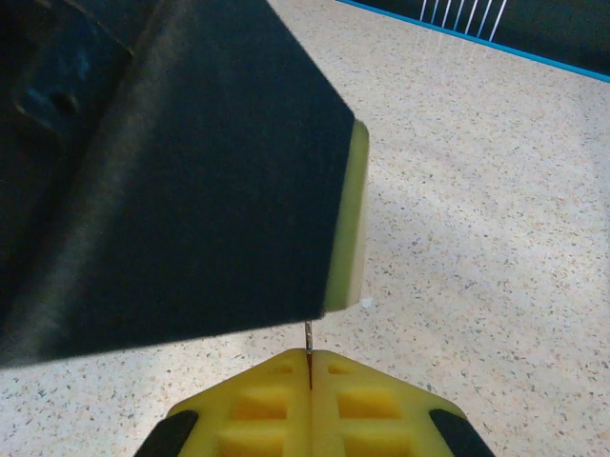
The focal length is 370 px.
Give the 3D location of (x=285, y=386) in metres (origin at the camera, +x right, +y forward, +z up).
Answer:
(-0.004, 0.073, -0.030)

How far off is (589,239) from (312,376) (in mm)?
340

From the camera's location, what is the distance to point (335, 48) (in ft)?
1.685

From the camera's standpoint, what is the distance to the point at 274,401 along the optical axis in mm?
72

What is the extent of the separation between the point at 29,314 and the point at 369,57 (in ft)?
1.751

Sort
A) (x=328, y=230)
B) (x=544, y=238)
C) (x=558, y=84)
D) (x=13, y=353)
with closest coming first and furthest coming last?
(x=13, y=353), (x=328, y=230), (x=544, y=238), (x=558, y=84)

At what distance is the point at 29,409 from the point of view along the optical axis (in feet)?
0.820

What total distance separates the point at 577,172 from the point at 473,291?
0.184m

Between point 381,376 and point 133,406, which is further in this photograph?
point 133,406

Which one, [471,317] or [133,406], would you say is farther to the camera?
[471,317]

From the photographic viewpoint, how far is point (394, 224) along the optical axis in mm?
332

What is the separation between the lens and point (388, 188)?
0.357 metres

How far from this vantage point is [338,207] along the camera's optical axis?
0.060 meters

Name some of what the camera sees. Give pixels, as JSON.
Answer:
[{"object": "thin blade", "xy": [310, 338]}]

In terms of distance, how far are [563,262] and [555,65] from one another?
0.317 meters

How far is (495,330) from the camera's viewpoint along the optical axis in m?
0.272

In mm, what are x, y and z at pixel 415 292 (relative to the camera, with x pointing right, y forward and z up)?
(85, 292, -47)

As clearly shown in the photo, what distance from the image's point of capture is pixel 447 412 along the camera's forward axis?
6.3 centimetres
